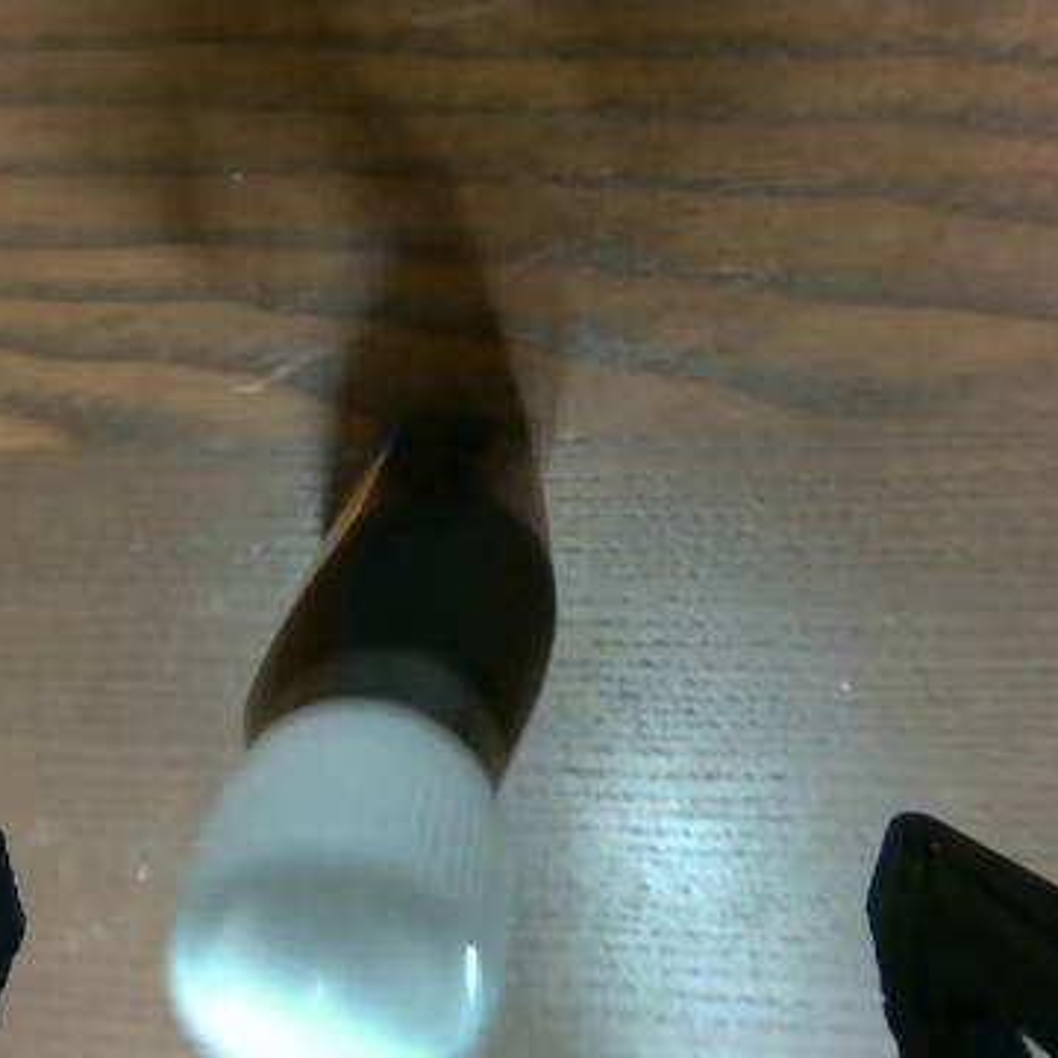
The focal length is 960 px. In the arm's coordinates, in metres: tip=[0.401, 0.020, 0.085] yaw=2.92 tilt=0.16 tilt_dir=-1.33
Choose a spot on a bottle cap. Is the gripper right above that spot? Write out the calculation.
Bottle cap: at (342, 912)
Spot straight below the gripper: (406, 869)
Gap right in the picture ≈ -0.003 m
Gap up in the picture ≈ 0.011 m, after correcting for the viewing angle (in raw pixels, the point is below the landing spot)
Picture right, in the arm's axes = (cos(yaw), sin(yaw)) = (cos(2.92), sin(2.92)) = (-0.976, 0.220)
Picture up, in the arm's axes = (-sin(yaw), cos(yaw)) = (-0.220, -0.976)
Move = gap right * picture right + gap up * picture up = -0.003 * (-0.976, 0.220) + 0.011 * (-0.220, -0.976) = (0.001, -0.011) m
Goal = tip + move = (0.401, 0.020) + (0.001, -0.011) = (0.402, 0.009) m
Length of the move = sqrt(0.001^2 + (-0.011)^2) = 0.011 m
Lined up (within 0.02 m)? 0.011 < 0.02, so yes
